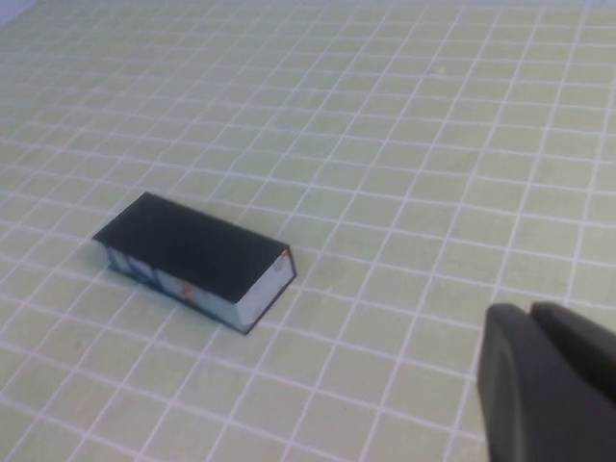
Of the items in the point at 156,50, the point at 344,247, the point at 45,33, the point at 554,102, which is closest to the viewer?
the point at 344,247

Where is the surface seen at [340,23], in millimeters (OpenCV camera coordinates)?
(55, -290, 789)

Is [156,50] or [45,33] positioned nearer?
[156,50]

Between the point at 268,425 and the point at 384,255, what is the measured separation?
167 mm

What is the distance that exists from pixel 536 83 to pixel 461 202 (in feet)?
0.637

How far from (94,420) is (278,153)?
0.314m

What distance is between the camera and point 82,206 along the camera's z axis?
1.988 feet

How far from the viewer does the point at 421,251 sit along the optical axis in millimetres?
469

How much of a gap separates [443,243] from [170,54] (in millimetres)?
534

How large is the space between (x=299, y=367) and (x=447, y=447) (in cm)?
11.3

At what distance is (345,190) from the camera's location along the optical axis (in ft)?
1.777

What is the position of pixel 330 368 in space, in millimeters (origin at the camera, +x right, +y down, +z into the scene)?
(22, 92, 407)

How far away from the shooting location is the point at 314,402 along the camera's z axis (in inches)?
15.41

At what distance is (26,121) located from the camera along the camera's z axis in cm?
76.5

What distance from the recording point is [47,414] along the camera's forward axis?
428 mm

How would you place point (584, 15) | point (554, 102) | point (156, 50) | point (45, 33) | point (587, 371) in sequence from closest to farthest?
point (587, 371) → point (554, 102) → point (584, 15) → point (156, 50) → point (45, 33)

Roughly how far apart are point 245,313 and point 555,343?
13.63 inches

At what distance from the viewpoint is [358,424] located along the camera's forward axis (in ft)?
1.226

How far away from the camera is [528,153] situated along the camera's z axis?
52.7 centimetres

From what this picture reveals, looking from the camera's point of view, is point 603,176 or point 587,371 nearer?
point 587,371

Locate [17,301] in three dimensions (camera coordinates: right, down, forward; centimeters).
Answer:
(-25.1, 5.7, 52.1)

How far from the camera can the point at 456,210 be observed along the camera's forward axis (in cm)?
49.4

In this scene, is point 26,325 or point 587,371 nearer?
point 587,371
